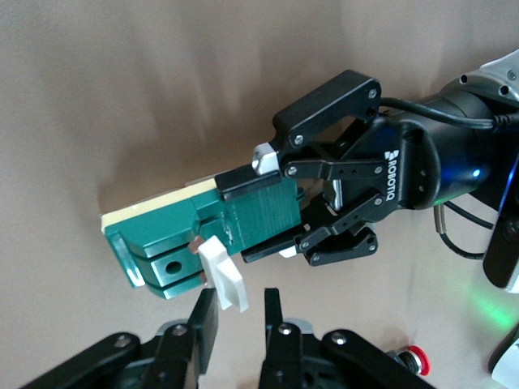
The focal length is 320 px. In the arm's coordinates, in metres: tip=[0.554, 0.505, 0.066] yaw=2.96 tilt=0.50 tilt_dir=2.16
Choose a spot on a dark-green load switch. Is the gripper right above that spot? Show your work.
Dark-green load switch: at (214, 227)
Going straight down, the gripper lands at: (207, 233)
Offset right in the picture ≈ -0.001 m
Offset up in the picture ≈ 0.025 m
Picture right, in the arm's axes = (cos(yaw), sin(yaw)) = (cos(2.96), sin(2.96)) = (-0.984, 0.181)
Picture up, in the arm's axes = (-sin(yaw), cos(yaw)) = (-0.181, -0.984)
Move = offset right × picture right + offset up × picture up = -0.001 × (-0.984, 0.181) + 0.025 × (-0.181, -0.984) = (-0.004, -0.025) m
New position = tip + move = (0.554, 0.505) + (-0.004, -0.025) = (0.550, 0.480) m
Distance to move = √((-0.004)² + (-0.025)²) = 0.025 m
Lined up (within 0.02 m)? 0.025 ≥ 0.02, so no
